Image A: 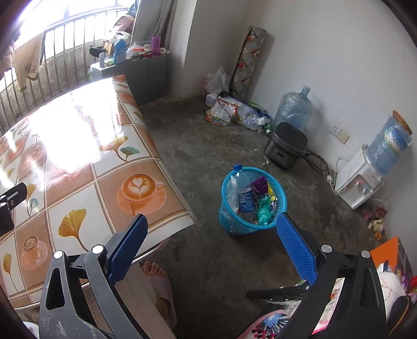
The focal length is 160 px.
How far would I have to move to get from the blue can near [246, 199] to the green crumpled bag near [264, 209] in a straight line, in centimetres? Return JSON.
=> {"result_cm": 8.4}
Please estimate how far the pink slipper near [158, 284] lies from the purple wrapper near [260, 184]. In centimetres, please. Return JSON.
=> {"result_cm": 52.6}
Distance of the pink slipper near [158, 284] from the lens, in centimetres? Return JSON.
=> {"result_cm": 42.0}
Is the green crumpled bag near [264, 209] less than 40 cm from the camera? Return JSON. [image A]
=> {"result": false}
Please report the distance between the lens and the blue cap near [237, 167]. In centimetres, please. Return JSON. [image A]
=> {"result_cm": 57.8}
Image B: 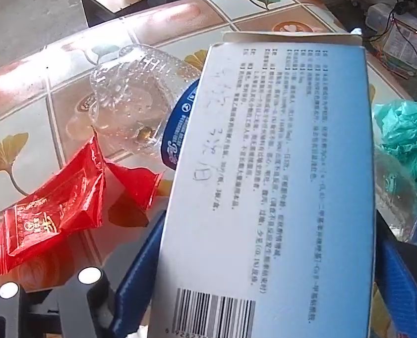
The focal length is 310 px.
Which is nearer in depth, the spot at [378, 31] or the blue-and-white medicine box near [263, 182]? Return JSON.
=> {"result": "blue-and-white medicine box near [263, 182]"}
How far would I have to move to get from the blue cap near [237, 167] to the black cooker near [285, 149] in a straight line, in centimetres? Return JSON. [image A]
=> {"result_cm": 45.2}
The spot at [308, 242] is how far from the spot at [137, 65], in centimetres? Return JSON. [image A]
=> {"result_cm": 125.7}
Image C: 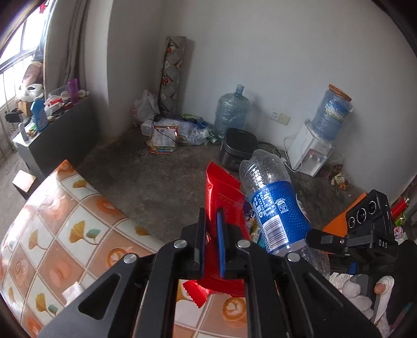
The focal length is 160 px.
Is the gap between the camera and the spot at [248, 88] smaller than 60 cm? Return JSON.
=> {"result": false}
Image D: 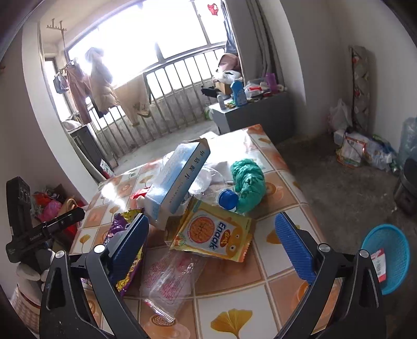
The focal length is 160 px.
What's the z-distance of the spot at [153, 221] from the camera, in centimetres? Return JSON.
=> {"result_cm": 26.1}
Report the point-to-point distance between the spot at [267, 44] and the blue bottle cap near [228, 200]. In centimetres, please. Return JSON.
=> {"result_cm": 142.0}
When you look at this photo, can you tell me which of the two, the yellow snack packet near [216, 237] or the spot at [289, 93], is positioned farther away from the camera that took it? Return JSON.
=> {"result": "spot at [289, 93]"}
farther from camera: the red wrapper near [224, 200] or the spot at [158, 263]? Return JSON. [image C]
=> {"result": "red wrapper near [224, 200]"}
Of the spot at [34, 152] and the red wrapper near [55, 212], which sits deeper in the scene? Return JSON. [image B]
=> {"result": "spot at [34, 152]"}
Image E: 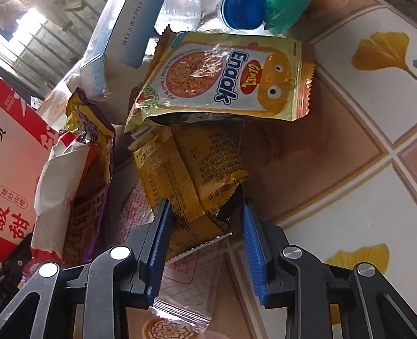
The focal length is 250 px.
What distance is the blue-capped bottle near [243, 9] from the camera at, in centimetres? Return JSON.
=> {"result_cm": 15.0}
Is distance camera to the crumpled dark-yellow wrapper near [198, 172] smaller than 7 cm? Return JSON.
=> {"result": false}
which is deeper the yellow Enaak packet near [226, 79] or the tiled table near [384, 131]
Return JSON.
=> {"result": "yellow Enaak packet"}
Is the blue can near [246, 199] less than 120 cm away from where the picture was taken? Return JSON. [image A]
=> {"result": true}
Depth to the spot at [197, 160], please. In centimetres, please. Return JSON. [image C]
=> {"result_cm": 110.5}
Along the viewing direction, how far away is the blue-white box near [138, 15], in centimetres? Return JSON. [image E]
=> {"result_cm": 15.7}
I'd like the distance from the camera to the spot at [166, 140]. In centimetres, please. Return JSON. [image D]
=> {"result_cm": 218.9}
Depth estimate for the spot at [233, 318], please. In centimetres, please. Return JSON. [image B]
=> {"result_cm": 8.1}
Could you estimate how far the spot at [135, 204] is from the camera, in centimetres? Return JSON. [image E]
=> {"result_cm": 17.6}
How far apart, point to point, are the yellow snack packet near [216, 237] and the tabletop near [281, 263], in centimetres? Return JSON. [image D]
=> {"result_cm": 10.1}
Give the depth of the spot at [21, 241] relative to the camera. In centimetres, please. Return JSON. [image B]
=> {"result_cm": 17.1}
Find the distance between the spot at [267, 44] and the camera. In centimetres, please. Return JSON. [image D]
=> {"result_cm": 99.4}
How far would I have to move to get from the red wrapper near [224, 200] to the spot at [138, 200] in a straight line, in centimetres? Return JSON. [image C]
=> {"result_cm": 79.5}
